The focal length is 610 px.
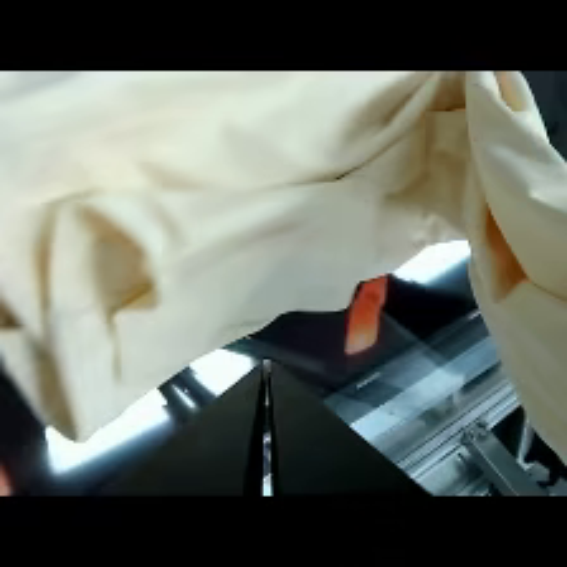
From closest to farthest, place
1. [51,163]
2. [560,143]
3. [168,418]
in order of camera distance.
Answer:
[51,163]
[168,418]
[560,143]

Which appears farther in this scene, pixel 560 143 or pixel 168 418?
pixel 560 143

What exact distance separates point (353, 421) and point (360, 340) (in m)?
0.082

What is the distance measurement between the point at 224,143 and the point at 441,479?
0.488m

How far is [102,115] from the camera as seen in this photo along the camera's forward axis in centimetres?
27.8

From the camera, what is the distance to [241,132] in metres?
0.314

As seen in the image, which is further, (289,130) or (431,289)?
(431,289)

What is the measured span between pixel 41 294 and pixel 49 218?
37mm

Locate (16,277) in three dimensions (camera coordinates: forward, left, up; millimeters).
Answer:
(279, 114, 7)

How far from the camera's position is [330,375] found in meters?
0.473

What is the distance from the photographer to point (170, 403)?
379 mm

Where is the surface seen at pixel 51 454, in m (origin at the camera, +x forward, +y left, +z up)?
(0.341, 0.119, -0.091)

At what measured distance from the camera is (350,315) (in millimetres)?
458

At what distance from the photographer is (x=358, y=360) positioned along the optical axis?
48.9 centimetres

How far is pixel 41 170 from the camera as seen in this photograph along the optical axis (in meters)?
0.271

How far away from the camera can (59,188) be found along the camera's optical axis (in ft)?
0.917

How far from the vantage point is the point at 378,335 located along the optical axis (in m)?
0.492

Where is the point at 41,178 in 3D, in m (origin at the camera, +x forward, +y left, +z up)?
(0.273, 0.100, 0.052)

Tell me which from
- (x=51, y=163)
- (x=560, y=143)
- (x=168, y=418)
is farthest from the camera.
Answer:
(x=560, y=143)

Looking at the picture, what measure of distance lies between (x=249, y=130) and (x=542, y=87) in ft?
0.956

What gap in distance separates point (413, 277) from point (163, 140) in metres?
0.260

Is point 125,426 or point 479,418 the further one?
point 479,418

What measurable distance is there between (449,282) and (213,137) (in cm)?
29.1
